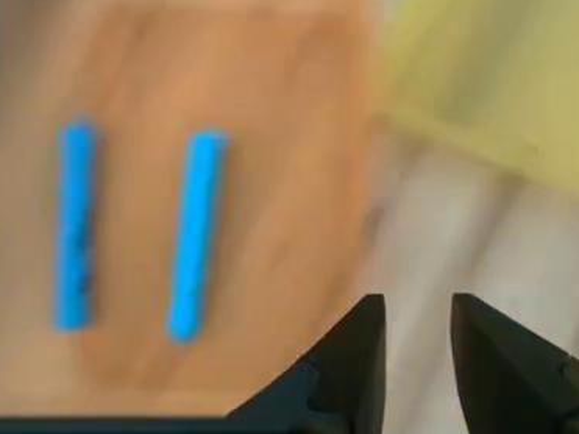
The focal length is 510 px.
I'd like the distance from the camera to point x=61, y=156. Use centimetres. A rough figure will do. That's 32 cm.
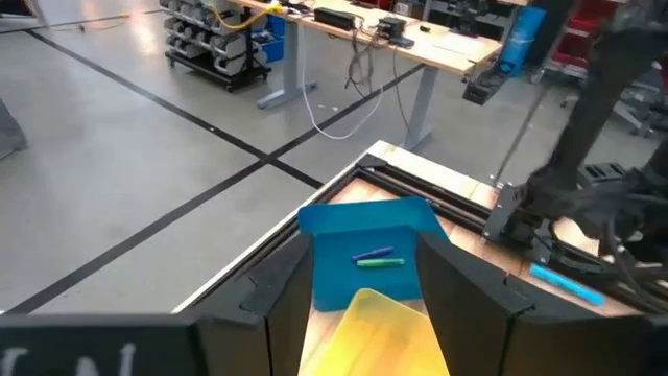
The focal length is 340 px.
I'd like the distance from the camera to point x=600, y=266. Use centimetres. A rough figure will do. That's 61 cm.
